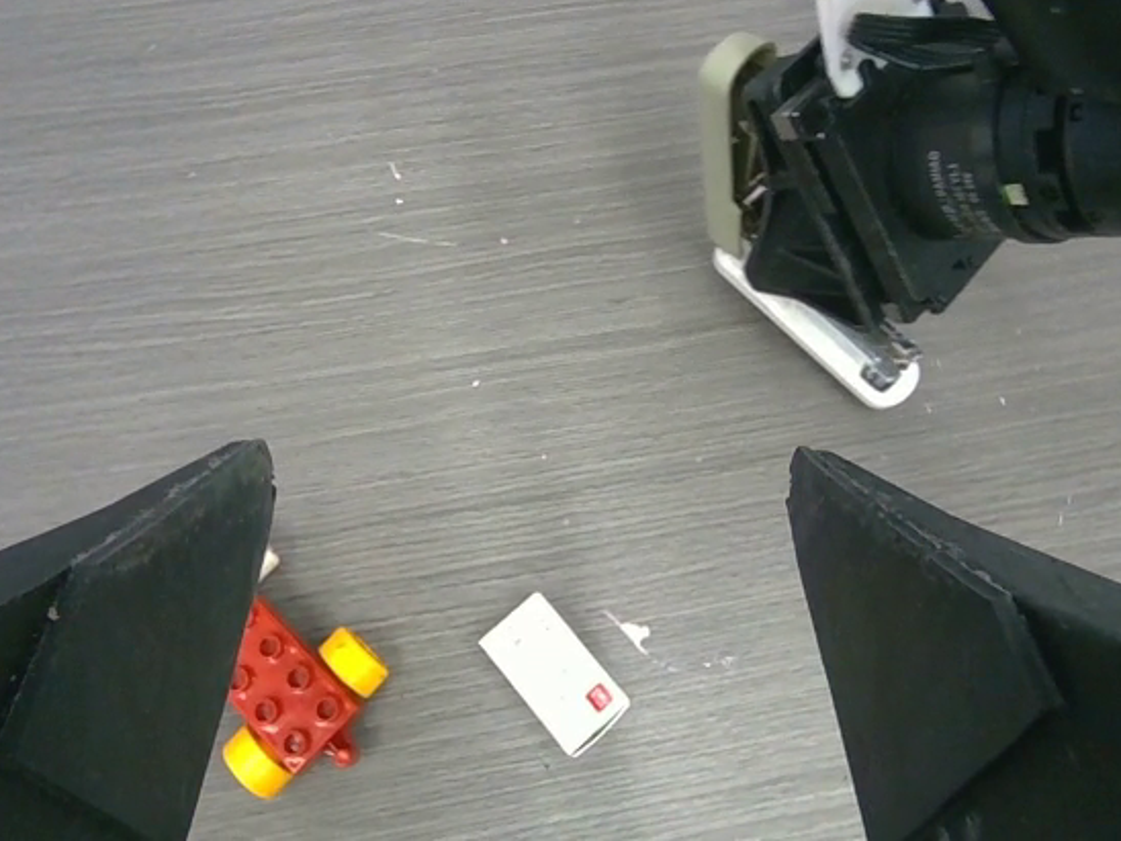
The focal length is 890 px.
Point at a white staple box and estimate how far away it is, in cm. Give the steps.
Location: (557, 676)
Endpoints: (507, 617), (603, 733)
Apparent span = √((603 − 507)² + (733 − 617)²) = 151 px
Real span ≈ 5.7 cm
Distance from the camera = focal length × real span ÷ apparent span = 890 × 5.7 ÷ 151 = 33.6 cm
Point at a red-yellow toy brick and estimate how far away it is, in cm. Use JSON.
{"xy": [297, 694], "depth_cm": 32.6}
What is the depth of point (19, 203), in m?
0.43
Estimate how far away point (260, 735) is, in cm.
32.0
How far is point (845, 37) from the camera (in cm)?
26.0
